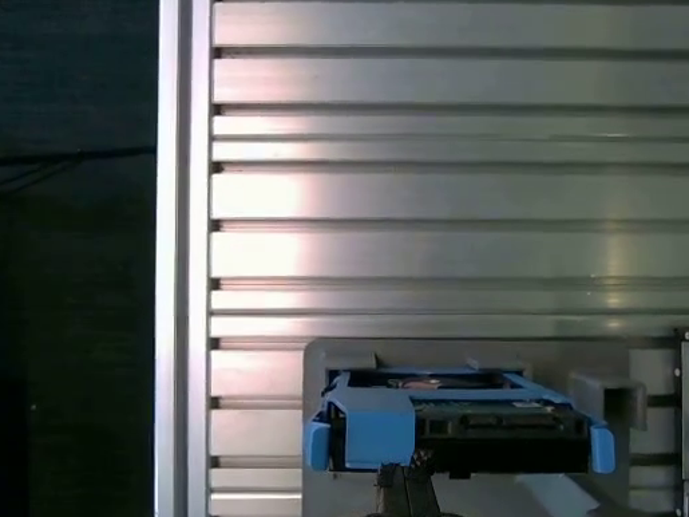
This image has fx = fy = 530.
(1) From where this photo was taken, how far away is the spot at (110,375)?
Solution: It's roughly 1194 mm from the lens.
(2) Is the slatted table at (479,153) nearer the camera than the disk at (479,425) is? Return a boolean.
Solution: false
(3) In terms of distance to the camera, which is greater: the spot at (662,284) or the spot at (102,363)?
Solution: The spot at (102,363) is the more distant one.
(4) Quick one: depth of the spot at (260,190)?
Solution: It's about 366 mm away.
(5) distance camera the spot at (78,99)
Solution: It's 1260 mm away.
